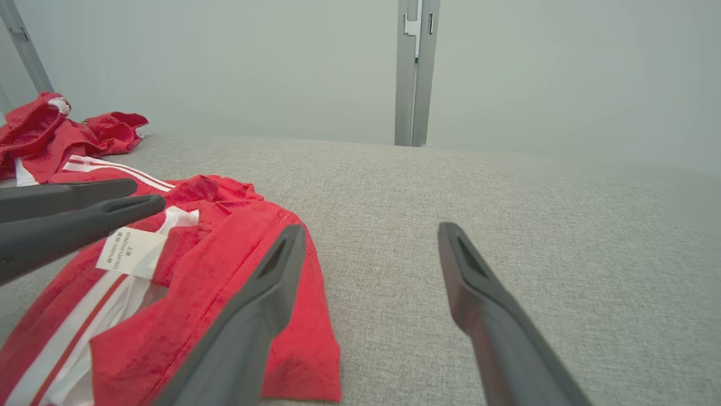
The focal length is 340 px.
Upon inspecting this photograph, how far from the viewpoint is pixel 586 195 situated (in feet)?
1.10

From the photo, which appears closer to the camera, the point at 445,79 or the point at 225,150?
the point at 225,150

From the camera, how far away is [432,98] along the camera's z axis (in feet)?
2.21

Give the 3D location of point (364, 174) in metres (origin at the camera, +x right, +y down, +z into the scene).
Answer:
(0.005, -0.031, 0.369)

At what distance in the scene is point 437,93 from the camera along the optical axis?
0.67 m

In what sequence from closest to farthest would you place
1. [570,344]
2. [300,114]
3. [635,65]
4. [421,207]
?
[570,344] → [421,207] → [635,65] → [300,114]

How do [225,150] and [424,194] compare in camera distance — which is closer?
[424,194]

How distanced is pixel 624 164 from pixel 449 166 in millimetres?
212

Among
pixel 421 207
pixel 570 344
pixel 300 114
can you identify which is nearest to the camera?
pixel 570 344

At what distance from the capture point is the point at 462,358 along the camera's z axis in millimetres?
194

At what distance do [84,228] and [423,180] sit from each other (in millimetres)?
288

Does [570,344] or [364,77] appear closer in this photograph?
[570,344]

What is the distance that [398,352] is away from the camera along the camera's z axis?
0.646ft

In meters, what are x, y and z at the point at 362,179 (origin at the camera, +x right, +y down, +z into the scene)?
(0.002, -0.025, 0.360)

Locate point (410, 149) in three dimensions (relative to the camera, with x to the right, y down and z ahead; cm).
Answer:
(6.6, -7.1, 44.3)

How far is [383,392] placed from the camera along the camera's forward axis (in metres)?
0.18

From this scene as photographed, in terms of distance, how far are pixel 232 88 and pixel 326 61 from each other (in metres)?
0.23

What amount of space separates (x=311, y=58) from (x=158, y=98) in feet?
1.33

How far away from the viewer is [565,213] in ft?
1.01

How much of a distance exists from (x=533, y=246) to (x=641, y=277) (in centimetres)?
7.6

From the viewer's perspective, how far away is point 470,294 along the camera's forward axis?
0.08 metres

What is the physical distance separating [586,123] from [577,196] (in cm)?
38.9

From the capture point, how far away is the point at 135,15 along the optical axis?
68.7 centimetres
